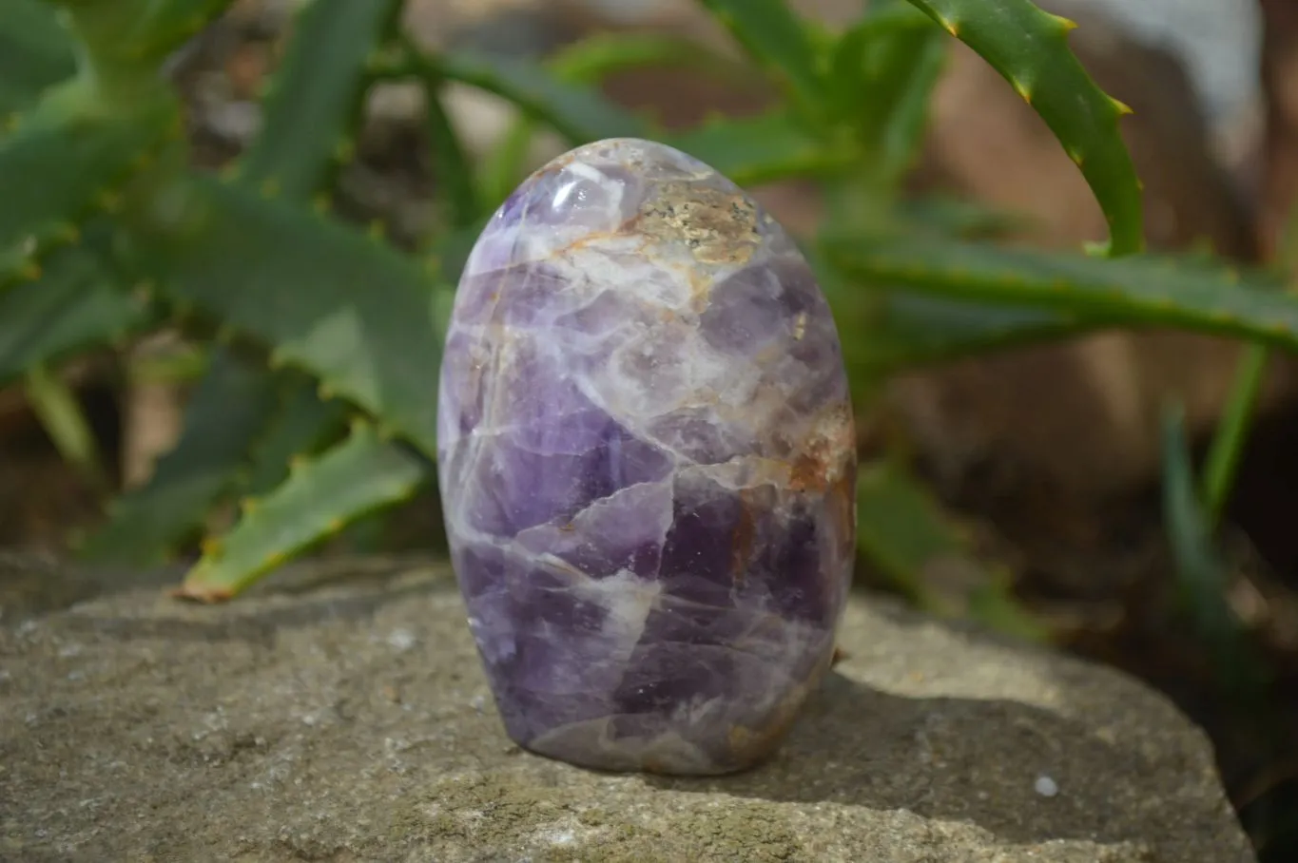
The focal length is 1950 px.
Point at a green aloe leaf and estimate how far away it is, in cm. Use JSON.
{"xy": [304, 294], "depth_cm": 39.9}
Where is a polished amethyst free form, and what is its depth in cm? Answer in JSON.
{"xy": [647, 466], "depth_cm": 29.8}
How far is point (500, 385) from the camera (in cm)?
30.6
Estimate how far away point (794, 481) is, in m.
0.303
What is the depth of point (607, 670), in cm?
30.6
